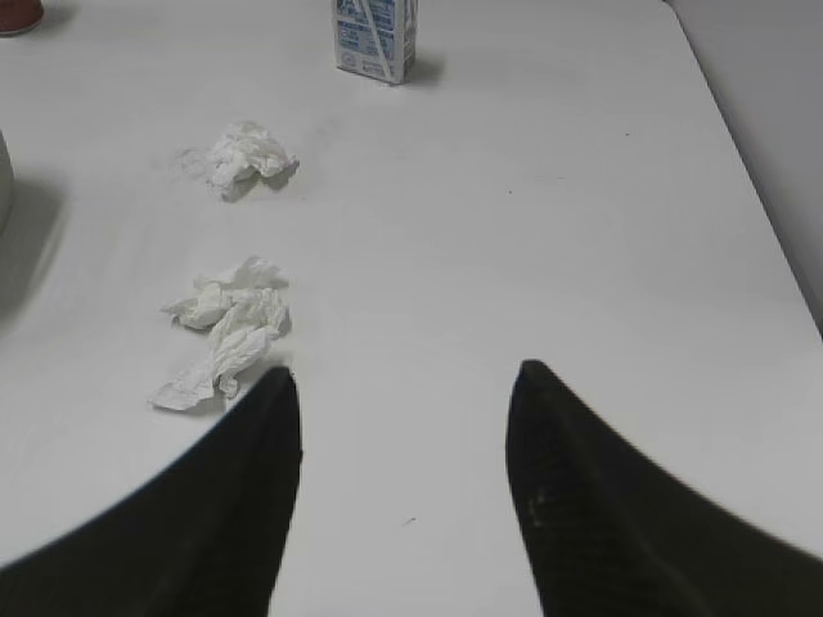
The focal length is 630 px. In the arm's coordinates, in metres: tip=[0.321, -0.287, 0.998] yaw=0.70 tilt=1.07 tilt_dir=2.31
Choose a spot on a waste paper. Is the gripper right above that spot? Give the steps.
Waste paper: pixel (229, 328)
Where the gripper would land: (437, 612)
Offset right in the image ≈ -0.113 m
Offset up in the image ≈ 0.150 m
Image right, in the arm's axes = (cos(yaw), sin(yaw)) = (cos(0.70), sin(0.70)) = (0.765, 0.644)
Image up, in the arm's axes = (-sin(yaw), cos(yaw)) = (-0.644, 0.765)
Move = offset right * image right + offset up * image up = -0.113 * (0.765, 0.644) + 0.150 * (-0.644, 0.765) = (-0.183, 0.042) m
New position = tip + move = (0.321, -0.287) + (-0.183, 0.042) = (0.138, -0.245) m
Distance to move = sqrt((-0.183)^2 + 0.042^2) = 0.188 m
Lined up (within 0.02 m)? 0.188 >= 0.02, so no
